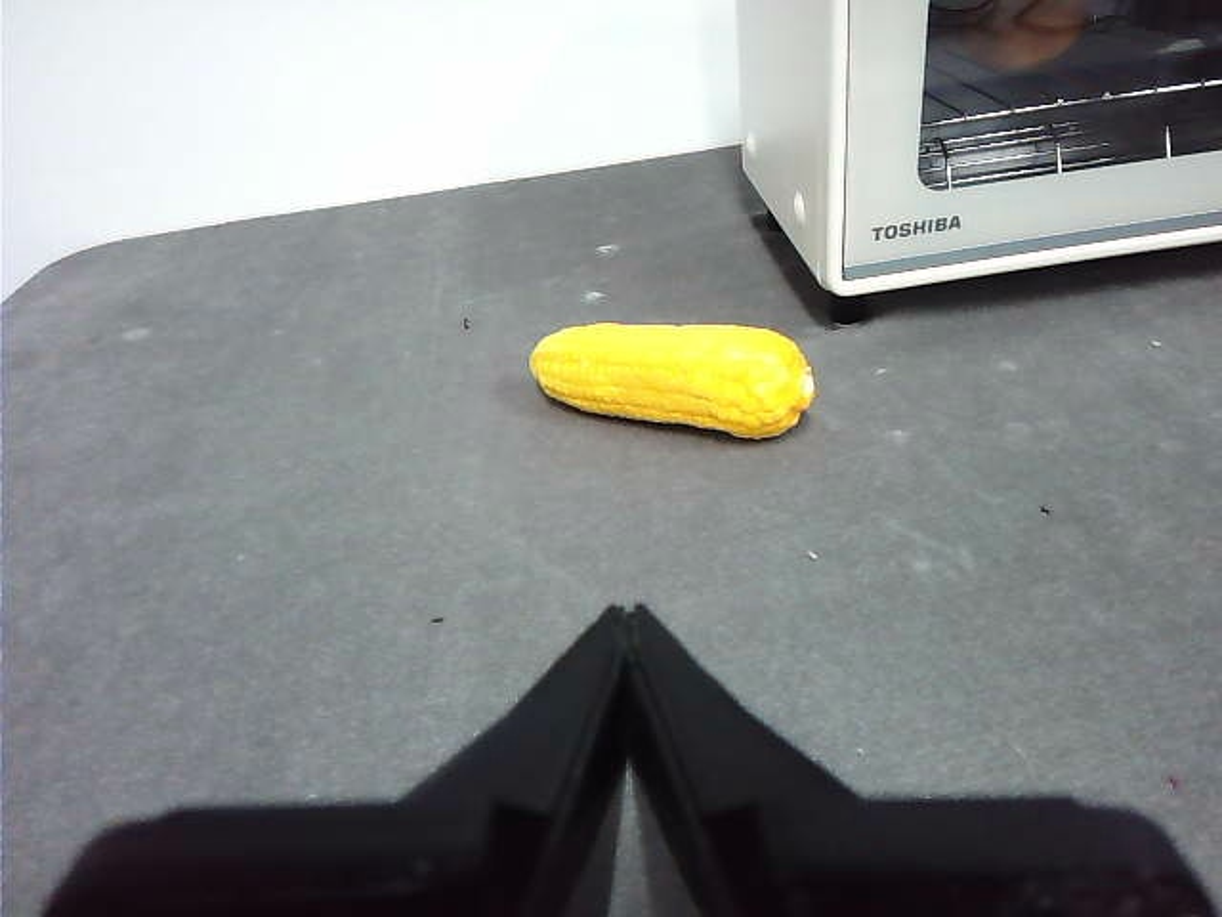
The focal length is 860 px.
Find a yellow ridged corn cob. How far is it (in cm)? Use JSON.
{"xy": [739, 381], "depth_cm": 34.2}
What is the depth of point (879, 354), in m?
0.410
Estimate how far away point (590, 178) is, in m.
0.704
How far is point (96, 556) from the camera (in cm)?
35.0
